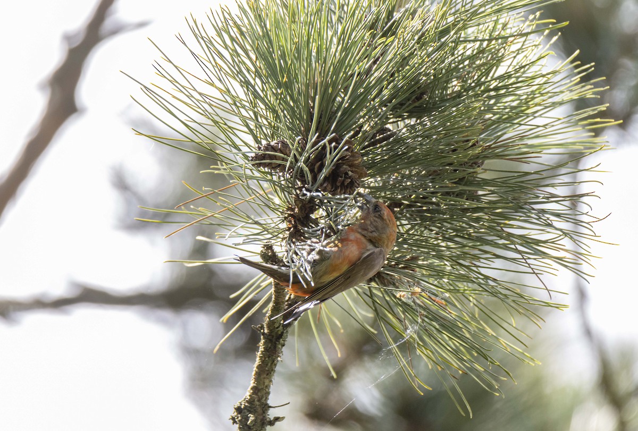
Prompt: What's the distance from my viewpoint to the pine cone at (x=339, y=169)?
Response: 69.2 centimetres.

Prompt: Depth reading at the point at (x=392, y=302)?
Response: 83.2 centimetres.

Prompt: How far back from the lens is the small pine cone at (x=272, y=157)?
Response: 70.9 centimetres.

